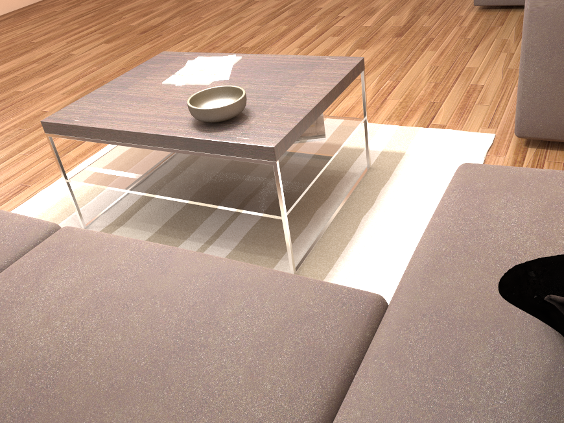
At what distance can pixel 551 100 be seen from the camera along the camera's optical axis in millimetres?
2554

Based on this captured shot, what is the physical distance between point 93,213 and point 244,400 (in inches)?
77.6

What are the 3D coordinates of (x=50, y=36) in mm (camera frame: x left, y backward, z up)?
(2446, -6018, 1850)

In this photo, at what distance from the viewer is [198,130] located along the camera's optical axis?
2082 millimetres

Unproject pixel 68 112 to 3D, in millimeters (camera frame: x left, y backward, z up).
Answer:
(902, -2416, 418)

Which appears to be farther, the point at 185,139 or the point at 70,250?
the point at 185,139

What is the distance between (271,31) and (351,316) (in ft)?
13.9

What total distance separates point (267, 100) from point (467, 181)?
3.02ft

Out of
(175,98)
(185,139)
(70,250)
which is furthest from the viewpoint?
(175,98)

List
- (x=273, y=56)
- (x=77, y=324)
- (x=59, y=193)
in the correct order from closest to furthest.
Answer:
(x=77, y=324), (x=273, y=56), (x=59, y=193)

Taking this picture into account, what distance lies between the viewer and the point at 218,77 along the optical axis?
8.29 ft

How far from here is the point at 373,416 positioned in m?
0.98

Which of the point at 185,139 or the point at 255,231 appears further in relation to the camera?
the point at 255,231

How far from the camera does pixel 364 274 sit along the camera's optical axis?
2142mm

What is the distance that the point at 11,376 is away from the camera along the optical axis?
1.15 m

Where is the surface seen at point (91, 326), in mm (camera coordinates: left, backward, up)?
(408, -1236, -246)

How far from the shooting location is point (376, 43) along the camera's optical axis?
4.37 meters

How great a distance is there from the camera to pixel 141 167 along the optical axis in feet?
8.33

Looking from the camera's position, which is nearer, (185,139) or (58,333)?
(58,333)

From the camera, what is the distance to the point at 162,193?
232cm

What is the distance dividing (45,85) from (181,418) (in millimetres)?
4220

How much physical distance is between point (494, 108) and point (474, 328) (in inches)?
92.7

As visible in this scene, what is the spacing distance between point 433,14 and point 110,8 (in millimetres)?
3917
